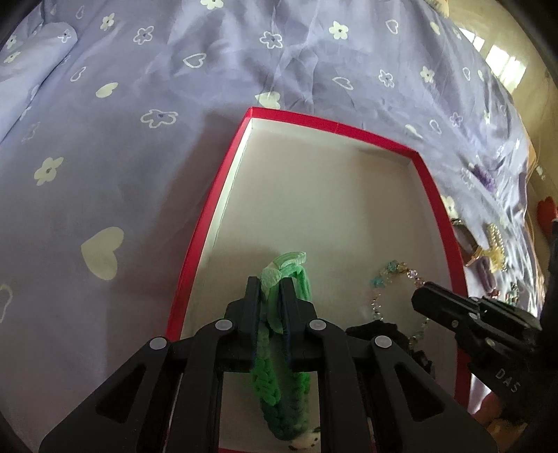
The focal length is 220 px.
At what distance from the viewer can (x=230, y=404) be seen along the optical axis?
0.089 meters

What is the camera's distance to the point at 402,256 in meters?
0.158

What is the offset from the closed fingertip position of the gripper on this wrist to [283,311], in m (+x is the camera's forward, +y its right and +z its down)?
(-0.040, 0.006, 0.001)

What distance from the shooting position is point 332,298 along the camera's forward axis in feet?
0.445

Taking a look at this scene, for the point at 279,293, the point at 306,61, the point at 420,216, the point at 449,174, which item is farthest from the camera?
the point at 306,61

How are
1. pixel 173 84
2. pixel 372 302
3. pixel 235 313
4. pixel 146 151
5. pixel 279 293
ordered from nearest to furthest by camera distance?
pixel 235 313 → pixel 279 293 → pixel 372 302 → pixel 146 151 → pixel 173 84

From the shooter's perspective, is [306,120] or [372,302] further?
[306,120]

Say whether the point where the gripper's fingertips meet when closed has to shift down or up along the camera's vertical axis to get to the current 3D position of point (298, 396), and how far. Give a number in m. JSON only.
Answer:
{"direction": "down", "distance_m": 0.057}

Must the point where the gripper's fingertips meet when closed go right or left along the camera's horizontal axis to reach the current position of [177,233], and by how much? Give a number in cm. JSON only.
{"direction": "left", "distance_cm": 6.0}

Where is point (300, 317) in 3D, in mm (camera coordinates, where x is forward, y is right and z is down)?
(85, 13, 37)

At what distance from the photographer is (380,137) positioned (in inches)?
8.24

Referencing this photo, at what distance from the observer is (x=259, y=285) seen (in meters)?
0.111

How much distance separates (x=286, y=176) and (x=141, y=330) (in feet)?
0.540

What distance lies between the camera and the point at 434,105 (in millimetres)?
337

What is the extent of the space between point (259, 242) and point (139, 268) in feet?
0.275

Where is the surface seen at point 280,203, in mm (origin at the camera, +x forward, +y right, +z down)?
(171, 9, -21)

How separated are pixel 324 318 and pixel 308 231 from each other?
6.5 cm

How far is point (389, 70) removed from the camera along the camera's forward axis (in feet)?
1.015

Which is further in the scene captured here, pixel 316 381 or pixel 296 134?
pixel 296 134

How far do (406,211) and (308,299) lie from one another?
144 mm

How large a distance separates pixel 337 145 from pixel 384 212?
93 mm

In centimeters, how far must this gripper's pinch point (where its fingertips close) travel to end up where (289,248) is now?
3.2

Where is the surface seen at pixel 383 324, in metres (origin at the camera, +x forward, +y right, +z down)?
(0.111, 0.071, 0.059)

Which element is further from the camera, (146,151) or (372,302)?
(146,151)

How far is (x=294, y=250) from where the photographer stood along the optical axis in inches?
5.91

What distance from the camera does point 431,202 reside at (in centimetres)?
17.9

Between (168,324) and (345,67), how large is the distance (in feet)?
1.467
